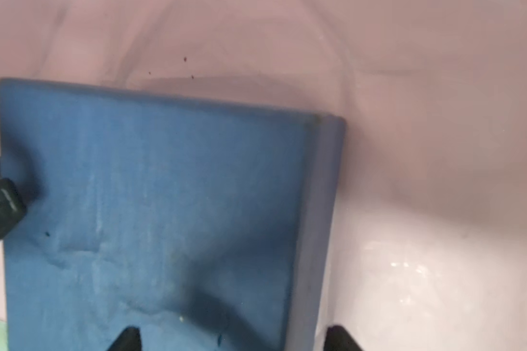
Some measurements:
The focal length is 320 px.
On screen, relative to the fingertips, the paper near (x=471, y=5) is higher.
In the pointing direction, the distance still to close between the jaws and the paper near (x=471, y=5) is 0.073 m.
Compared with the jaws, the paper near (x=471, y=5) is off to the right.
